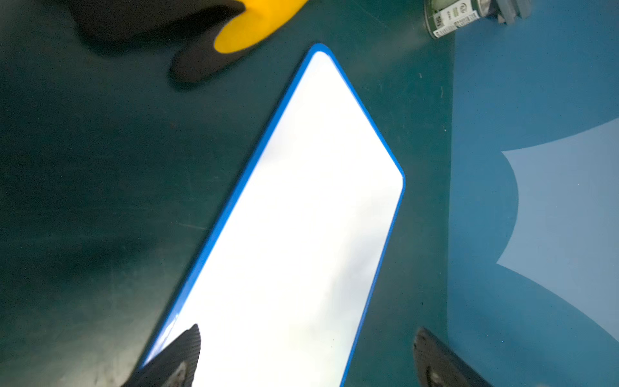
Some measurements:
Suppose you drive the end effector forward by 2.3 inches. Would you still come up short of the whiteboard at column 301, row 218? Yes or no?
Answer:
Yes
